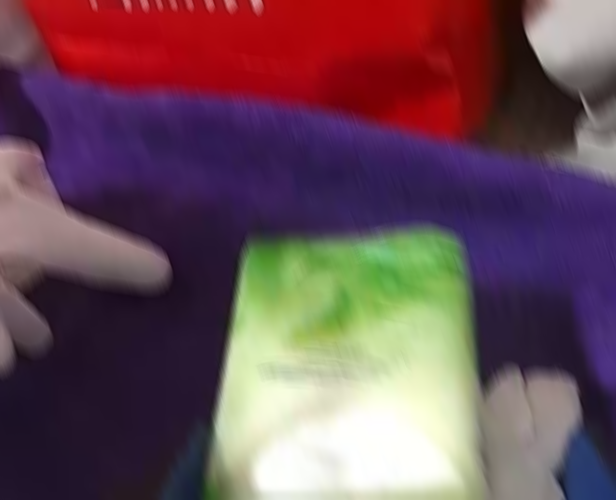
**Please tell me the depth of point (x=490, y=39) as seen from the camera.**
about 188 mm

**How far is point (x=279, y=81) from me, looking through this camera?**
about 210 mm

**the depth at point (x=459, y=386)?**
about 102 mm

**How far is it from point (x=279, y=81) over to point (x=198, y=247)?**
about 70 mm

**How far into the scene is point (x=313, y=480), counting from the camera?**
about 95 mm

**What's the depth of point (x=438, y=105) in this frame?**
about 192 mm

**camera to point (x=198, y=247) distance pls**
about 221 mm

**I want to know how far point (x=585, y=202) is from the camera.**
about 163 mm

